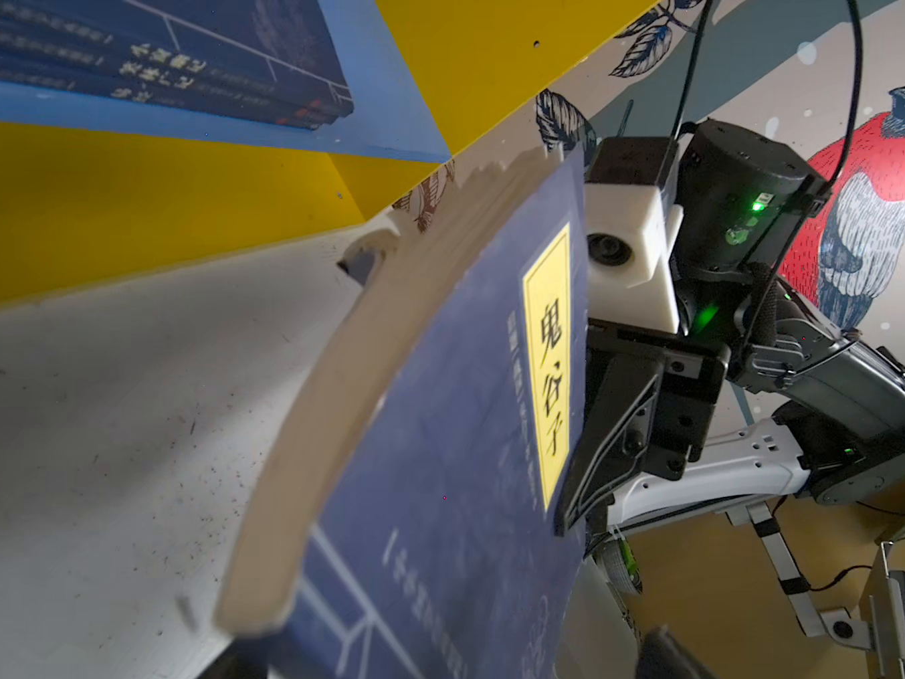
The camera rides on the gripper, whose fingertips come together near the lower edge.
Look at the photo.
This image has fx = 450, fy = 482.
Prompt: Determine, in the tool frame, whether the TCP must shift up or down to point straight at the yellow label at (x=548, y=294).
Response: up

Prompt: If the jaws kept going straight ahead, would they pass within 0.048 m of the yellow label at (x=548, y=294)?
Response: no

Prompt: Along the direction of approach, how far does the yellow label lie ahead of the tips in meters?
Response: 0.052 m

